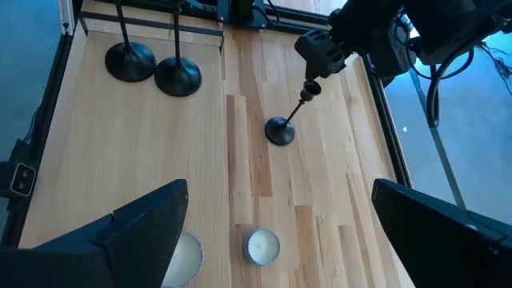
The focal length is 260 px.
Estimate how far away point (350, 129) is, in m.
0.646
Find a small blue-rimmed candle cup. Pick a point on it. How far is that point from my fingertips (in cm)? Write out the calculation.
Where the fingertips would meet: at (286, 188), depth ≈ 10.9 cm
Small blue-rimmed candle cup: at (262, 245), depth ≈ 45.5 cm
Forward = object depth - fingertip depth = 45.5 - 10.9 = 34.6 cm
Right of the fingertips ≈ -0.9 cm
Down from the fingertips ≈ 16.0 cm
Straight-line distance = √(forward² + right² + down²) = √(34.6² + (-0.9)² + 16.0²) = 38.1 cm
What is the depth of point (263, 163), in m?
0.545
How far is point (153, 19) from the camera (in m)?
0.608
